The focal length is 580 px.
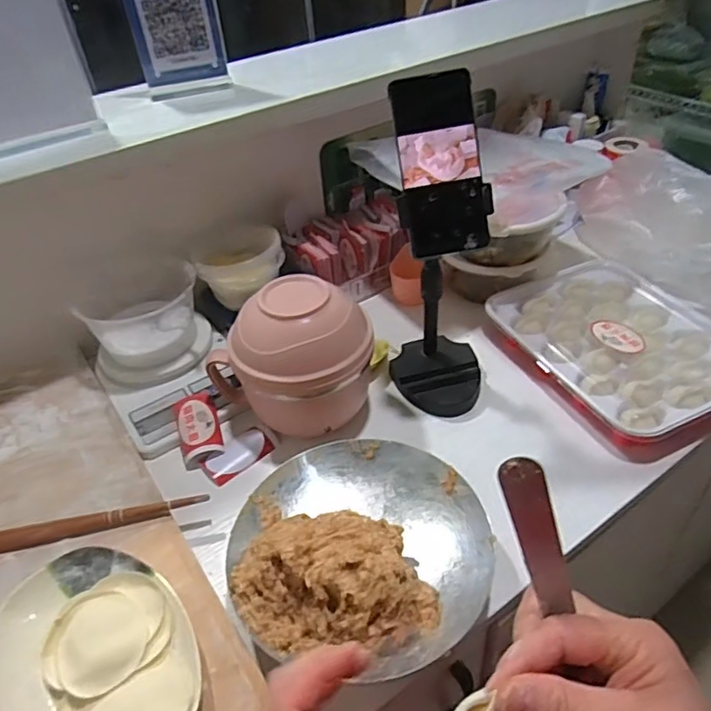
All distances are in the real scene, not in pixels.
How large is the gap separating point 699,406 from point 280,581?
47.3 centimetres

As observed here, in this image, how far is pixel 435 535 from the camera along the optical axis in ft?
1.708

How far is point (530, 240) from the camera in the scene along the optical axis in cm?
71.0

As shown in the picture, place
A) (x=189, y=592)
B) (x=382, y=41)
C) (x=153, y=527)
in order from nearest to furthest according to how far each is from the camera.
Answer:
(x=189, y=592)
(x=153, y=527)
(x=382, y=41)

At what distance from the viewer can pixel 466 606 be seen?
449 mm

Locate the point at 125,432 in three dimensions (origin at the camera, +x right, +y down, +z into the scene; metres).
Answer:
(-0.258, 0.086, 0.647)

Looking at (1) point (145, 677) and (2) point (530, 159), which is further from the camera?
(2) point (530, 159)

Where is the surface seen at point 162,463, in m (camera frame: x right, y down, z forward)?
(-0.213, 0.120, 0.639)

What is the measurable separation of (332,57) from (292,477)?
2.120 ft

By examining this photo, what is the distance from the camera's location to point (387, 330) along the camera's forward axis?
2.539 feet

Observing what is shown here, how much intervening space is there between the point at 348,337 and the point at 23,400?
1.358 feet

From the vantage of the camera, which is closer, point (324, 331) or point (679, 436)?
point (324, 331)

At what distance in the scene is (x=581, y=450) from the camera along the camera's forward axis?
59.9cm

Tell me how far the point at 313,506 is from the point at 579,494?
25.8 centimetres

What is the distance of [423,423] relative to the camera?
0.647 metres

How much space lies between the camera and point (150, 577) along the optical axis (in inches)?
19.10

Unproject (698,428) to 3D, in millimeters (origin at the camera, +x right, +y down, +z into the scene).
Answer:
(388, 82, 654)

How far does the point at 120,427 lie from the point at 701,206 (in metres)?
0.776

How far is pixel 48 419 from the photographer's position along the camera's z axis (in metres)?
0.670

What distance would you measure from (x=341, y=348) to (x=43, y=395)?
38.8 centimetres

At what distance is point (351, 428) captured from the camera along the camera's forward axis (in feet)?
2.129

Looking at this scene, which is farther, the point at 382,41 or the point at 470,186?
the point at 382,41

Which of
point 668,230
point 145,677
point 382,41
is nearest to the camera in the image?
point 145,677
